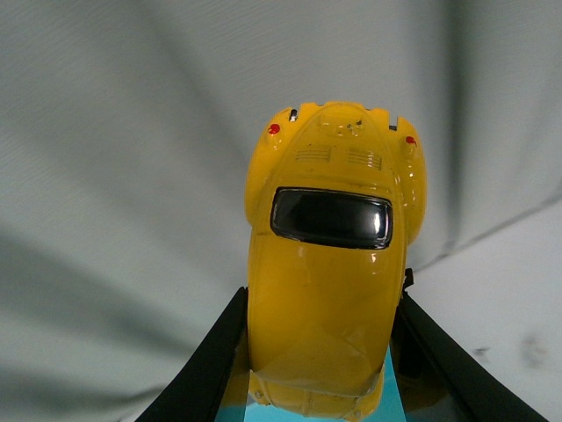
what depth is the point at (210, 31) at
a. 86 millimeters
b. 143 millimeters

b.

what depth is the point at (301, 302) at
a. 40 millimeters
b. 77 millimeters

b.

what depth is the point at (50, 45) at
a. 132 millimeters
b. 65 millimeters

a.

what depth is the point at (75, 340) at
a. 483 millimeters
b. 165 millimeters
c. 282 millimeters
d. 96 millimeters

c.

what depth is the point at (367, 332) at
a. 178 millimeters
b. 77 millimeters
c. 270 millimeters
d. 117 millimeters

b.

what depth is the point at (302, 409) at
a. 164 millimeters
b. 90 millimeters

b.

